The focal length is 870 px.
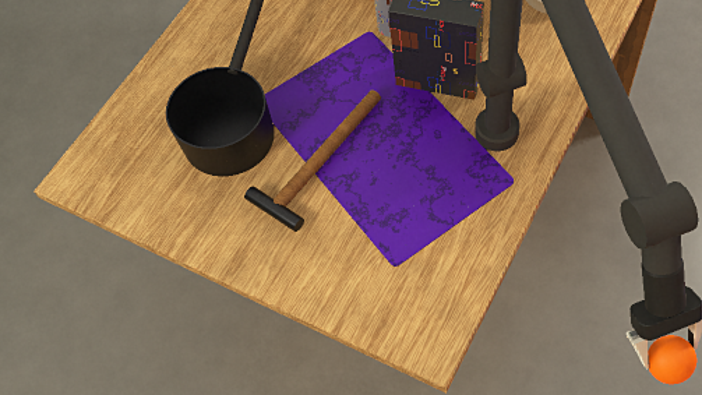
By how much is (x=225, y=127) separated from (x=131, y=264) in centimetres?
77.3

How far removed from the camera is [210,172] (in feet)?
5.09

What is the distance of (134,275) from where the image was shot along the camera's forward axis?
2225mm

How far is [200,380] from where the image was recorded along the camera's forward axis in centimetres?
207.2

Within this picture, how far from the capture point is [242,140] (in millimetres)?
1477

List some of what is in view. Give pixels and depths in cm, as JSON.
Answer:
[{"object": "box", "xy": [436, 42], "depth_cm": 146.9}, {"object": "pot", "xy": [223, 110], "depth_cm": 162.0}, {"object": "hammer", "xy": [310, 168], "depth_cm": 151.7}]

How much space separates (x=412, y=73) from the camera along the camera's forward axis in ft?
5.14

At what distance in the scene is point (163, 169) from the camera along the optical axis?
5.179 feet

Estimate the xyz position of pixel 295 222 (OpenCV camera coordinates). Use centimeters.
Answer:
(-9.2, 4.2, 146.6)

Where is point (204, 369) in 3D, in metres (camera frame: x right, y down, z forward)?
(-0.342, 0.404, 2.084)

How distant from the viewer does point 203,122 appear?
1612 mm

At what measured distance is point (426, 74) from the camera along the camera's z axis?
1.56m
